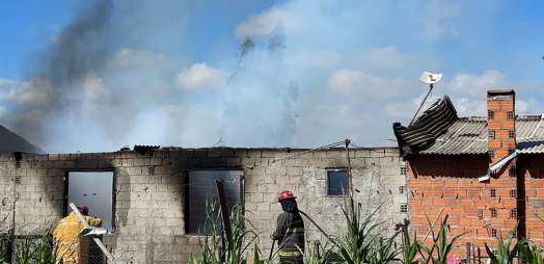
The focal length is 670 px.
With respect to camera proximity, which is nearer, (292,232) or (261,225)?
(292,232)

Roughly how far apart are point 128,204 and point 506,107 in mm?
6888

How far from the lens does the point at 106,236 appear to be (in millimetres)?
12666

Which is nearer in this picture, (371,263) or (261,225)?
(371,263)

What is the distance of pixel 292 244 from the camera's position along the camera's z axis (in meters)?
9.18

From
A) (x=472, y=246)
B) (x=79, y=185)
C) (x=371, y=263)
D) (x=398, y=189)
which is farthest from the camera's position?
(x=79, y=185)

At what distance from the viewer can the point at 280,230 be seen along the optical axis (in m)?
9.30

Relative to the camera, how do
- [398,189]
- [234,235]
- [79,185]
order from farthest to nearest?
[79,185]
[398,189]
[234,235]

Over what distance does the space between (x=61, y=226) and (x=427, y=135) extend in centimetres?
623

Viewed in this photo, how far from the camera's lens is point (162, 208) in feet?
41.2

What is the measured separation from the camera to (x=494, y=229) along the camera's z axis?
1042 cm

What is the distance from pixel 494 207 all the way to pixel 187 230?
5.43 metres

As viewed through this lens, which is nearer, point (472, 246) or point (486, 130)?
point (472, 246)

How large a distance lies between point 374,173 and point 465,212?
1784mm

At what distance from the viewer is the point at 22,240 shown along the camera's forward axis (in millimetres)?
10131

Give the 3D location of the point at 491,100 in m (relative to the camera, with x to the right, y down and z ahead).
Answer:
(3.34, -0.47, 10.65)

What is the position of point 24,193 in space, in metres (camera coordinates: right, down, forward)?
(-5.03, 1.25, 13.11)

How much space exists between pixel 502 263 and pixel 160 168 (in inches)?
322

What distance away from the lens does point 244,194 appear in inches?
483

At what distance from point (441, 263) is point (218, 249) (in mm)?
2810

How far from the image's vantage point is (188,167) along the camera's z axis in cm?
1253

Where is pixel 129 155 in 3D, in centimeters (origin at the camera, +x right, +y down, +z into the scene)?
(-278, 45, 1277)

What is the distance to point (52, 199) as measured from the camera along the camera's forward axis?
42.7ft
